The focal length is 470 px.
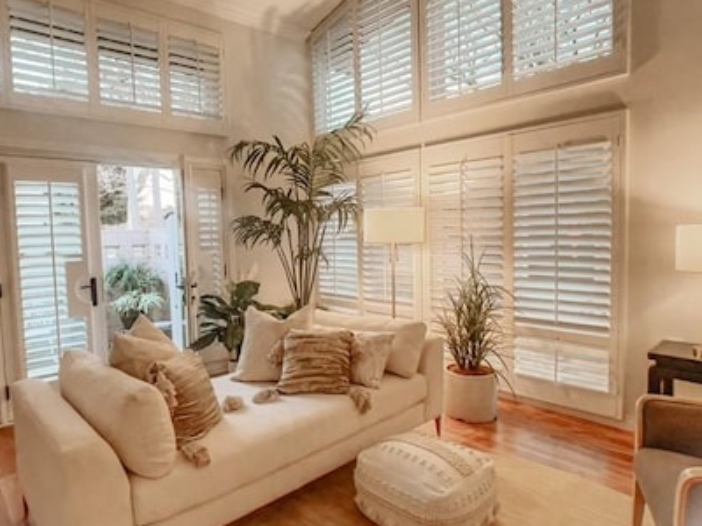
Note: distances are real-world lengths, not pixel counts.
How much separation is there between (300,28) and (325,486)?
4191 mm

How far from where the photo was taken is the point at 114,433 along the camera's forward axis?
1.64 m

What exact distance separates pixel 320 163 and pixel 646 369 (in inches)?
111

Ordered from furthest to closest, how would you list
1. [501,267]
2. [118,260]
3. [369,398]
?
[118,260], [501,267], [369,398]

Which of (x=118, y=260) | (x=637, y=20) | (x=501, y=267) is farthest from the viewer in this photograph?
(x=118, y=260)

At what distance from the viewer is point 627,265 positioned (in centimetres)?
317

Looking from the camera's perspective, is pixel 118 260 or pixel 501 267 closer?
pixel 501 267

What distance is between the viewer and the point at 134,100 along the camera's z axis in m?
3.62

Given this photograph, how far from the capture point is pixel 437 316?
4074mm

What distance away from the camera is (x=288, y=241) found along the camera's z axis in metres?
4.65

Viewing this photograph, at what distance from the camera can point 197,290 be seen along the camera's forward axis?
4079 millimetres

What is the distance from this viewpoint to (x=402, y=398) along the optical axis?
2774 mm

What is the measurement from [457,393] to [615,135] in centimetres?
196

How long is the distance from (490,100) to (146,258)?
449 cm

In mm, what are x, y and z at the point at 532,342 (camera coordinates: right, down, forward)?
(1307, 582, 3598)

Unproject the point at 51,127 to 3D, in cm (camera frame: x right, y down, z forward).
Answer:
(-216, -98, 324)

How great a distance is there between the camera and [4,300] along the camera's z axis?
3.08 metres

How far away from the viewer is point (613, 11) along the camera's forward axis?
10.1ft

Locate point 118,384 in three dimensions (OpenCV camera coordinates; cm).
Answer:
(-89, 46, 173)

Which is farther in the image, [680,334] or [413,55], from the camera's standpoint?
[413,55]

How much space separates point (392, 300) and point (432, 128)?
1.49m

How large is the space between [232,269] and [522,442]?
8.91 ft

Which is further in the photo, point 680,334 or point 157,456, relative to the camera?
point 680,334
